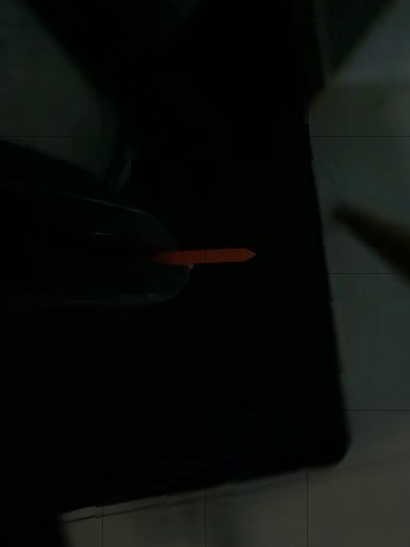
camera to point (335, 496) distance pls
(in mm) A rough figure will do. Around 679 mm.
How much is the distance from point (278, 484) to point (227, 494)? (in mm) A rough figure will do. Around 83 mm.
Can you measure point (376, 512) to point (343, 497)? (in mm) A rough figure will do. Around 62 mm.
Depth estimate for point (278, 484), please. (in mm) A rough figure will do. Around 677 mm.
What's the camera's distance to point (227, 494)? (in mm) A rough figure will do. Around 676 mm.
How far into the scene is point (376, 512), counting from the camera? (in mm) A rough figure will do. Around 682 mm.
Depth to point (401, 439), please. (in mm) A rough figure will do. Around 680 mm.
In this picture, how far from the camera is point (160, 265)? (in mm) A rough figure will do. Around 91 mm.
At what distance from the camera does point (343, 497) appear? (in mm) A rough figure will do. Around 679 mm.
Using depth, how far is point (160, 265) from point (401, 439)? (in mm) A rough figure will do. Around 726 mm.
